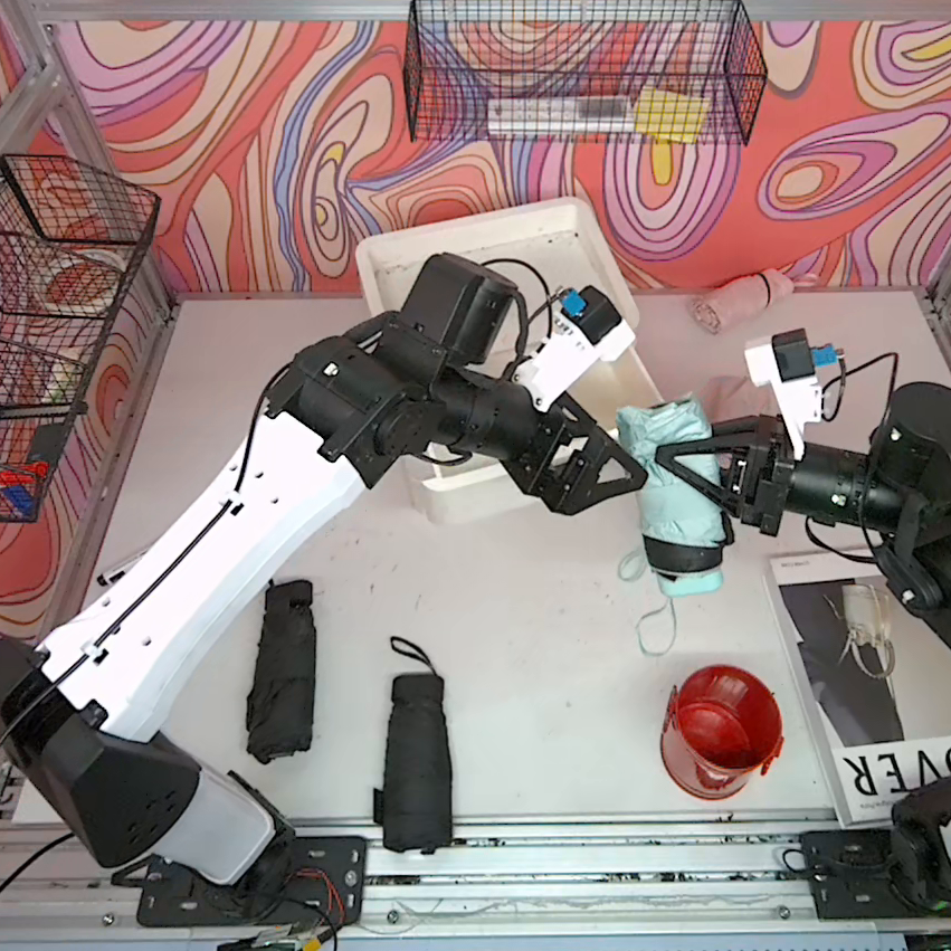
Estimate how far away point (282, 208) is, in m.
1.158
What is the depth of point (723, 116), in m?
0.944
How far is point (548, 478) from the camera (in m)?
0.578
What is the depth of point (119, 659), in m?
0.413
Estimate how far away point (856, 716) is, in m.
0.808
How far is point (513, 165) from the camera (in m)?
1.109
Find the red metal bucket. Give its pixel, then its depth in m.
(723, 725), 0.821 m
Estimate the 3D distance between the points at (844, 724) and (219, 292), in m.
1.014
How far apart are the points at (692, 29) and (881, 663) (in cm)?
73.9
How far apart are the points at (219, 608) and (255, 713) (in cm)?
44.4
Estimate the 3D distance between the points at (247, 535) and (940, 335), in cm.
109.9
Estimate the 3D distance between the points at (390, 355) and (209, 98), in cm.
66.6
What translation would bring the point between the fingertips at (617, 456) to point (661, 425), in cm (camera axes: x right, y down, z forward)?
3.2, -2.7, -2.0
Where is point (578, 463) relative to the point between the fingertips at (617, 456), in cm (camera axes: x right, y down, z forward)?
-3.8, -0.5, -9.0
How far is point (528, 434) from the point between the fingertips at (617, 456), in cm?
10.7
